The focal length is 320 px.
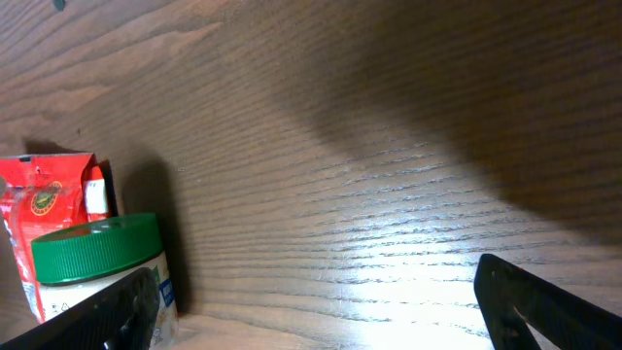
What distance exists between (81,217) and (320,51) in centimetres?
21.0

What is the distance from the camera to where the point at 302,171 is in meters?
0.159

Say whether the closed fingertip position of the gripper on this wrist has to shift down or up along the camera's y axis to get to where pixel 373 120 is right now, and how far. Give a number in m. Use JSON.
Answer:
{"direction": "up", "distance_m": 0.058}

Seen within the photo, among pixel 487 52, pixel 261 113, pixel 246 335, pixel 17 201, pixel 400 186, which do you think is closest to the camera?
pixel 487 52

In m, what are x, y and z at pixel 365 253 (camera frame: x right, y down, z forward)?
(0.028, 0.038, 0.151)

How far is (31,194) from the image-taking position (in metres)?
0.241

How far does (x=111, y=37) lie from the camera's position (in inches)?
8.28

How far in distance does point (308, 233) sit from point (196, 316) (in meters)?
0.113

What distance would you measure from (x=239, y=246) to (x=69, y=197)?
14.3 cm

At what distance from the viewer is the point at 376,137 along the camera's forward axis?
14.0 cm

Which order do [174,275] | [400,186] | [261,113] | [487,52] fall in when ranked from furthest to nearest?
1. [174,275]
2. [261,113]
3. [400,186]
4. [487,52]

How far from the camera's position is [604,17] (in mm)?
100

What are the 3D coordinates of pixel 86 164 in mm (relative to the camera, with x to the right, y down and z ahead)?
(-164, -7, 230)

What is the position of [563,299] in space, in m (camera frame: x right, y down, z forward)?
(0.054, 0.027, 0.066)

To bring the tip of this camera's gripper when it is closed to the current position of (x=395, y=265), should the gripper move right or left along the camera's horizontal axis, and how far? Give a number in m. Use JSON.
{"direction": "right", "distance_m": 0.040}

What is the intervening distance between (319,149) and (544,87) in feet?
0.299

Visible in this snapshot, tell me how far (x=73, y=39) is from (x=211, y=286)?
20.6 cm

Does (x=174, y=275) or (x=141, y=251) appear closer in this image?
(x=141, y=251)

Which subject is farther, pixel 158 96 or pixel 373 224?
pixel 158 96

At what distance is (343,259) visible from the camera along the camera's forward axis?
0.157 meters

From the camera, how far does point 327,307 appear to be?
0.166 m

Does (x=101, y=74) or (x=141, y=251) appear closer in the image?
(x=141, y=251)

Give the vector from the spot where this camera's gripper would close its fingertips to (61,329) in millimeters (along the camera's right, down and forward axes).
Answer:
(-49, -4, -33)

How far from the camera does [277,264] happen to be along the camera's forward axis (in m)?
0.176

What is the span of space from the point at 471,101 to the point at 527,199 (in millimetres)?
42

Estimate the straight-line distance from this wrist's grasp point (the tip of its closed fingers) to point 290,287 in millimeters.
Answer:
85

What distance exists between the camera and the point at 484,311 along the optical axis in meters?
0.092
